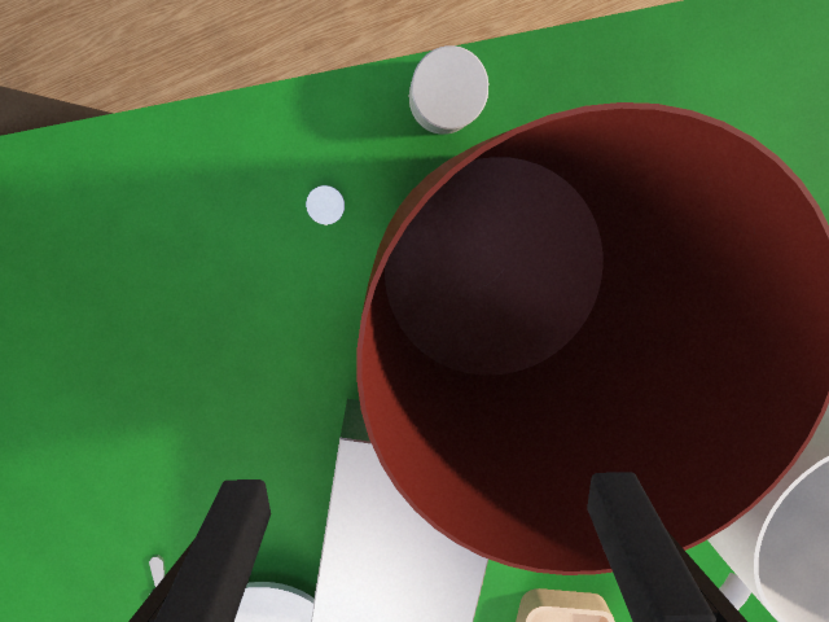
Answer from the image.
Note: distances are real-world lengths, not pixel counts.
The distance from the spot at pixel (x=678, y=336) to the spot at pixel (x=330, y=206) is 17.3 cm.
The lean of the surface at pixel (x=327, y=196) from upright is 90 degrees.
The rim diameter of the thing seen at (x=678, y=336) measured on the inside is 12.9 cm.
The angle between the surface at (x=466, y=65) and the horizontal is 0 degrees.
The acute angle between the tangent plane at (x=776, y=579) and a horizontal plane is 88 degrees.
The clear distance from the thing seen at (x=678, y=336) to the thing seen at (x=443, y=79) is 1.2 cm.
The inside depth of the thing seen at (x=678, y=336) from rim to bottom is 14.4 cm.
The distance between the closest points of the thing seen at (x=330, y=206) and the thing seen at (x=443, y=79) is 5.3 cm.
